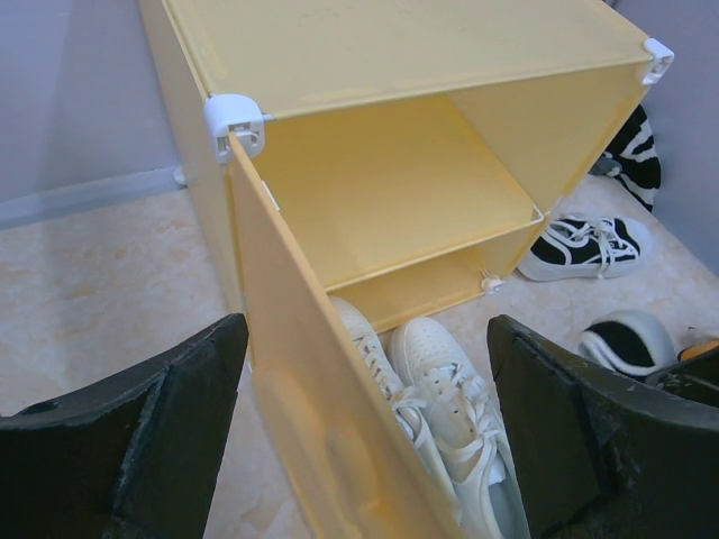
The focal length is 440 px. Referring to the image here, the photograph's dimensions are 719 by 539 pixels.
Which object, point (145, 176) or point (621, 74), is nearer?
point (621, 74)

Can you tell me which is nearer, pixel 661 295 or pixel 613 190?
pixel 661 295

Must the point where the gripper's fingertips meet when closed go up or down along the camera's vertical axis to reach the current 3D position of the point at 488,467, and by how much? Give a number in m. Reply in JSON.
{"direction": "down", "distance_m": 0.157}

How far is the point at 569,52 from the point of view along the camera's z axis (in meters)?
0.316

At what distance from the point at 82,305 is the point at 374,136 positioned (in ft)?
1.356

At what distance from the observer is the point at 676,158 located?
77.5 centimetres

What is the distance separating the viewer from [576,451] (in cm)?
8.3

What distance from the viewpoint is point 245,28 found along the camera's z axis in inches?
10.55

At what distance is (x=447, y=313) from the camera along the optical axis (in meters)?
0.599

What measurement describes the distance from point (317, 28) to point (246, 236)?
0.467 ft

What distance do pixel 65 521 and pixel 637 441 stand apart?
3.48 inches

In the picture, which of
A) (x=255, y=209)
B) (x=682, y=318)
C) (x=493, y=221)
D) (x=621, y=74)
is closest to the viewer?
(x=255, y=209)

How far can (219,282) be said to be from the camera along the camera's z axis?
0.576 metres

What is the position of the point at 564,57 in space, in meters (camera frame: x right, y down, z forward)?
(0.142, -0.151, 0.310)

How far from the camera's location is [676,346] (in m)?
0.621

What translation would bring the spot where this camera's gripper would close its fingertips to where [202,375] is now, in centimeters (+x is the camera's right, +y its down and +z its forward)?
(-4.4, 0.9, -3.4)

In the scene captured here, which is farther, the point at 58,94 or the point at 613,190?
the point at 613,190

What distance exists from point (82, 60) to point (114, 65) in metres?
0.031

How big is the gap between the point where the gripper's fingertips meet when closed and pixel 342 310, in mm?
357

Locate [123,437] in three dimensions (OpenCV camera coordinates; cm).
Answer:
(-4.4, 3.1, 7.9)

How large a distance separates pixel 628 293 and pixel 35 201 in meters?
0.861

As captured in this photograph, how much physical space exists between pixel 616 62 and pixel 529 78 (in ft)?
0.272

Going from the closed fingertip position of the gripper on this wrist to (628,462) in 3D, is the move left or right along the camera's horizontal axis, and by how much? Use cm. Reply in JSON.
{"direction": "right", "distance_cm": 3.9}

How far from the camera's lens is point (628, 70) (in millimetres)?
339

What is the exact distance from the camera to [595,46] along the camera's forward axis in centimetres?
32.7

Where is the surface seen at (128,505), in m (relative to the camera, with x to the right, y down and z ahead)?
(-0.044, 0.044, 0.081)

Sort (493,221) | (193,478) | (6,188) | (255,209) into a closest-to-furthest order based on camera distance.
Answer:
(193,478) < (255,209) < (493,221) < (6,188)
